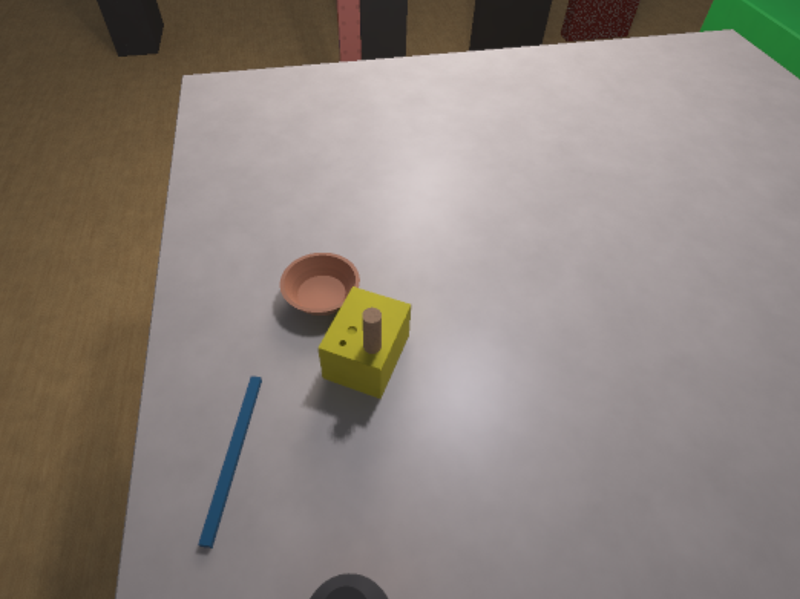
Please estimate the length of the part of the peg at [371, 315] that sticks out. 5.1 centimeters
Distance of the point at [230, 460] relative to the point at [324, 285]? 23.2 centimeters
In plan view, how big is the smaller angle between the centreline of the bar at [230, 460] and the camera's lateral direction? 85 deg
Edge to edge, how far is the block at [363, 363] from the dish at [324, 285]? 0.6 centimeters
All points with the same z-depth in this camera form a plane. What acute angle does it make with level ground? 39 deg
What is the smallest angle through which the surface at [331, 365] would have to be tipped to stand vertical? 0 deg
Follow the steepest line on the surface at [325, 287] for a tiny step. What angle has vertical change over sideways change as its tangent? 0 deg
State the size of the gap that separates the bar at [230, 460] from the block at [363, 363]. 6.4 centimeters
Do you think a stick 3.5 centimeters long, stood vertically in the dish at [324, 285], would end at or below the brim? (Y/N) N
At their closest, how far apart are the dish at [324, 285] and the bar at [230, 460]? 8.5 centimeters
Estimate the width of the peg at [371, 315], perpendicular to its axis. 1.8 centimeters
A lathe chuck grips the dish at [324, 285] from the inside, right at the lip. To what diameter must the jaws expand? 8.3 centimeters
